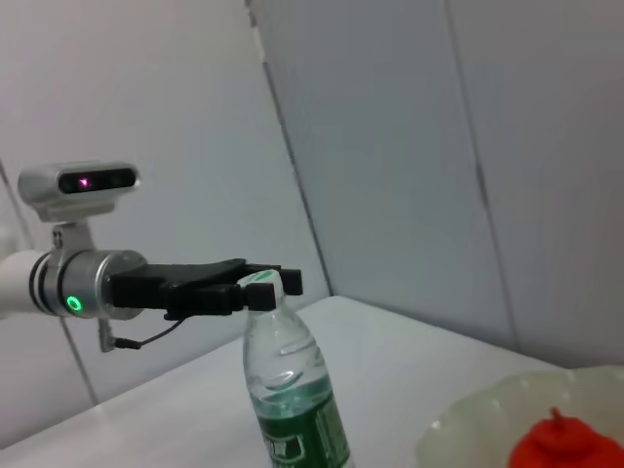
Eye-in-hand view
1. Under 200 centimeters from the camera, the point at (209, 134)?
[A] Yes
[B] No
A
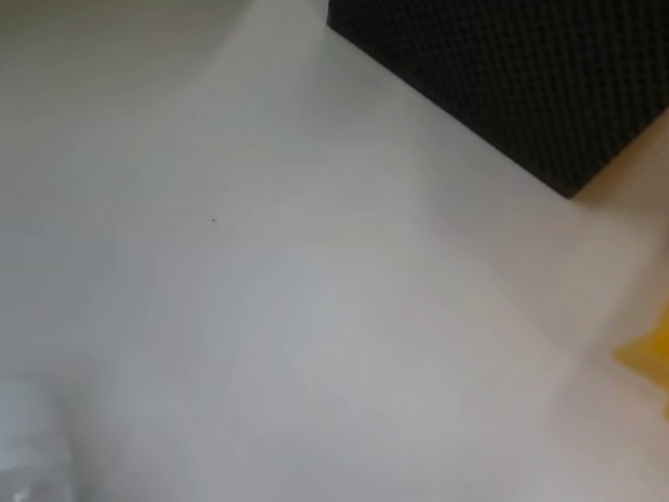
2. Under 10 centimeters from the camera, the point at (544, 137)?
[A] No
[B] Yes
A
